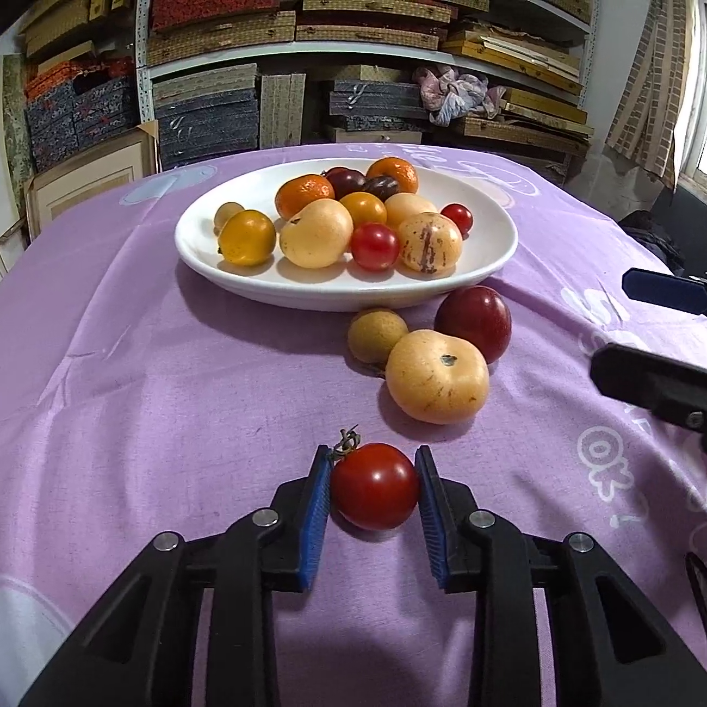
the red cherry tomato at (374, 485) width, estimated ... 3.1 centimeters
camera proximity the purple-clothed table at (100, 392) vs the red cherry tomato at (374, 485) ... the red cherry tomato
